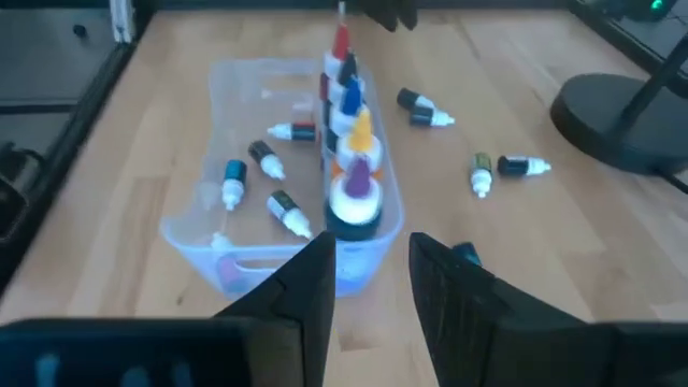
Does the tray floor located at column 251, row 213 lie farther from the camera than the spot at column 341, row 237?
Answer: Yes.
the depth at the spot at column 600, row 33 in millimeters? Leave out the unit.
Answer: 565
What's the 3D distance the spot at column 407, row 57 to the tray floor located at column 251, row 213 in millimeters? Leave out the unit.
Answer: 326
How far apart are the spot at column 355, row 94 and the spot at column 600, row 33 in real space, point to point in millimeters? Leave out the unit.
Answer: 567
